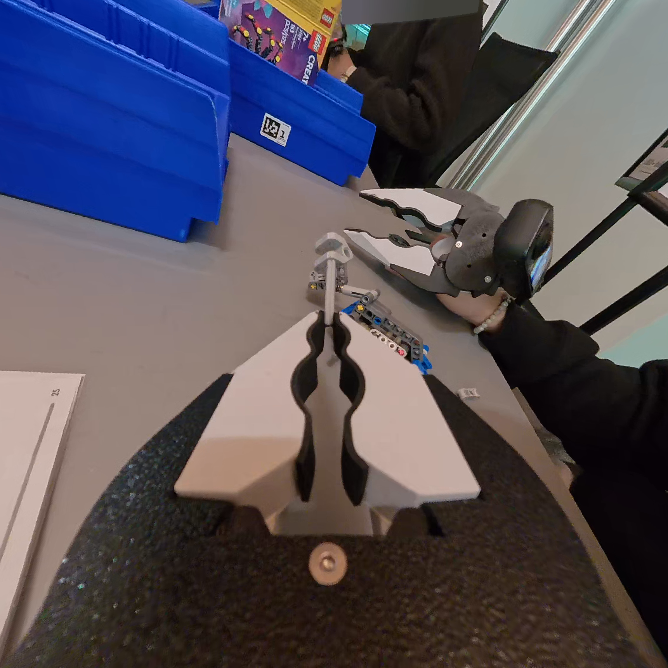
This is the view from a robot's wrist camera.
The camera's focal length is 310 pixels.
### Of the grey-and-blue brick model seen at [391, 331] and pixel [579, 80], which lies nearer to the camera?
Closer: the grey-and-blue brick model seen at [391, 331]

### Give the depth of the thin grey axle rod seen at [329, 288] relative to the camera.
Maybe 15.2 cm.

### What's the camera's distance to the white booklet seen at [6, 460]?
11.4 cm or so.

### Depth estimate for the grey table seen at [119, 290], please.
About 18.8 cm.

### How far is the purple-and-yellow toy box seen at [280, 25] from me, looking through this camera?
Close to 43.5 cm.

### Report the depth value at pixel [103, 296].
Its depth is about 18.1 cm.

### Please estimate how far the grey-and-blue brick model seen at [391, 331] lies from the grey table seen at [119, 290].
Somewhere around 18.2 cm.

